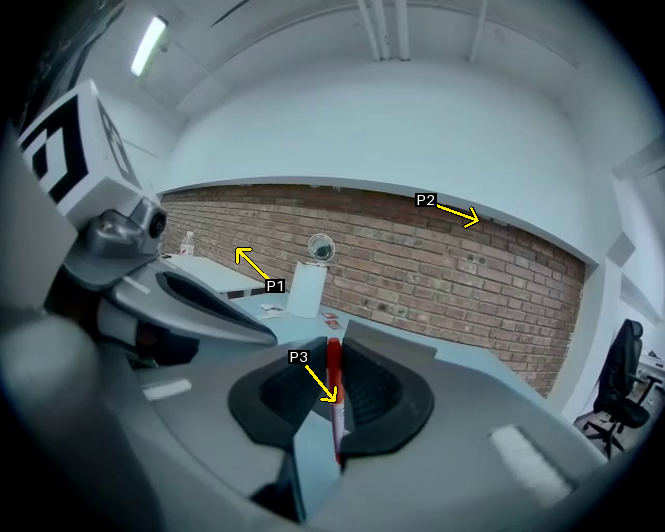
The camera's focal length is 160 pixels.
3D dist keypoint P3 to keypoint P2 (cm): 94.7
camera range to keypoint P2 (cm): 61.9
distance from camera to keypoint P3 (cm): 10.7
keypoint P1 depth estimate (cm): 105.2
